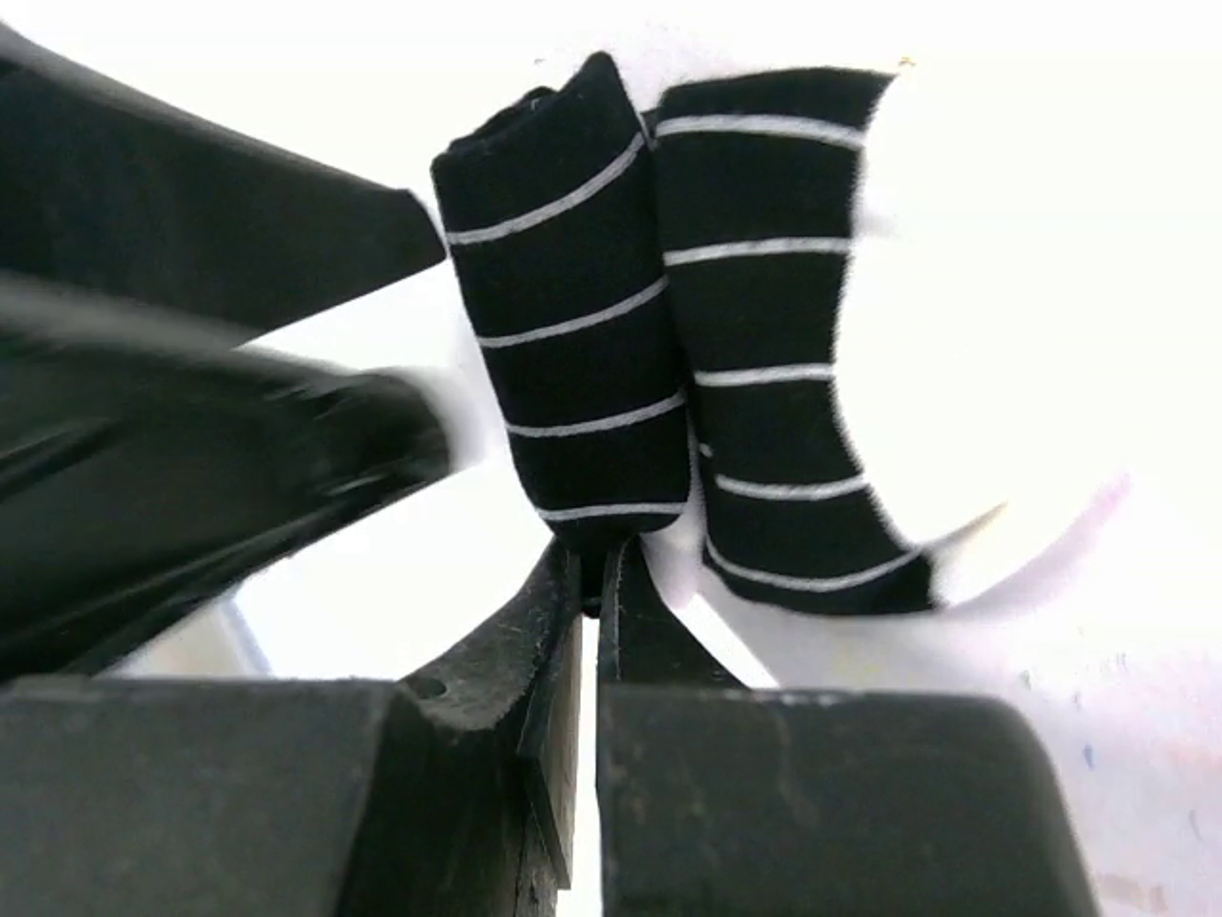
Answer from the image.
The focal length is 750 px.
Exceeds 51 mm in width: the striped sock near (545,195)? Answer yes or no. no
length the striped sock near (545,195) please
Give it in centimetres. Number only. 7.0
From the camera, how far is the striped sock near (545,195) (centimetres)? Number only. 11.0
